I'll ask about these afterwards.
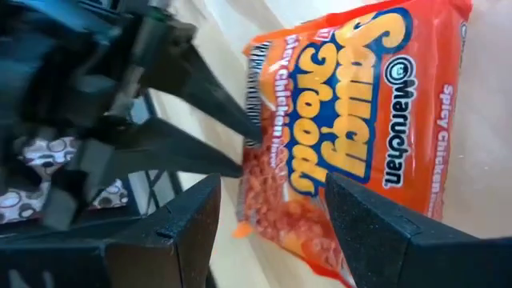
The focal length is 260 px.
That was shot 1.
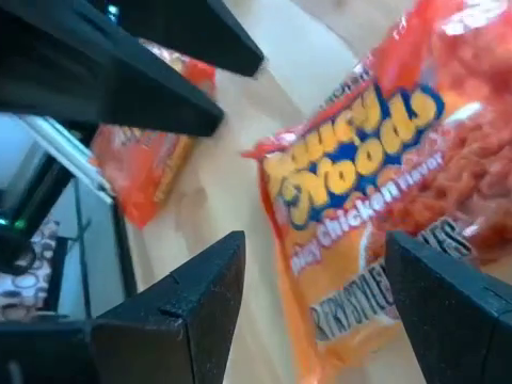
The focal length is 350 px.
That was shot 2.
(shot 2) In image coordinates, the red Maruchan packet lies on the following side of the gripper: right.
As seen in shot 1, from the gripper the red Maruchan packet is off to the right.
